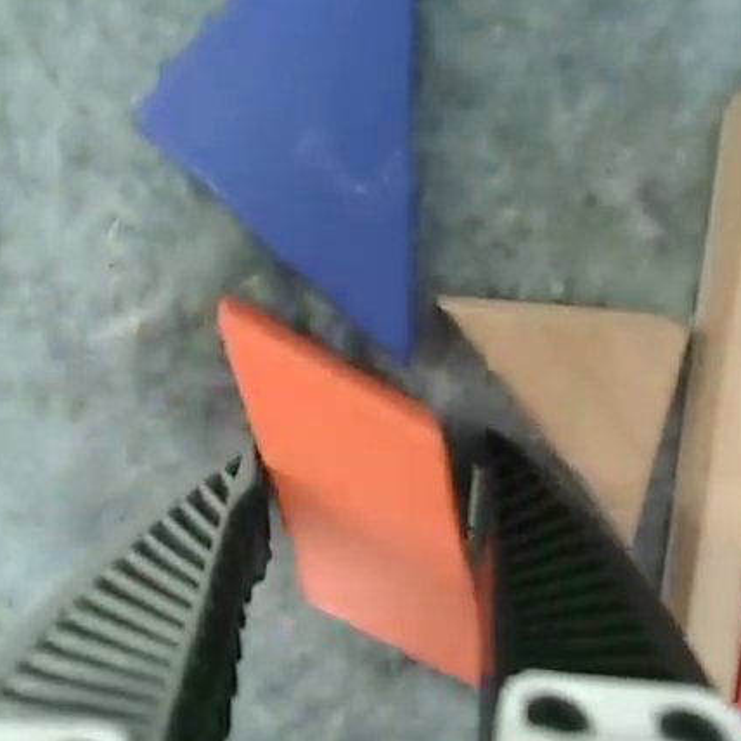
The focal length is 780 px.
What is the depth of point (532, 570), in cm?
9.4
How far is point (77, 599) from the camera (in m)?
0.09
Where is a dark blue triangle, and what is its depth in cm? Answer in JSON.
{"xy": [317, 148], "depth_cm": 9.7}
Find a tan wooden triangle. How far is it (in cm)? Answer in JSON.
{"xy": [575, 380], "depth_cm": 11.2}
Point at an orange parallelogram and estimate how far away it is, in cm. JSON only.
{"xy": [359, 501], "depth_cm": 10.6}
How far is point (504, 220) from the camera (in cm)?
10.9
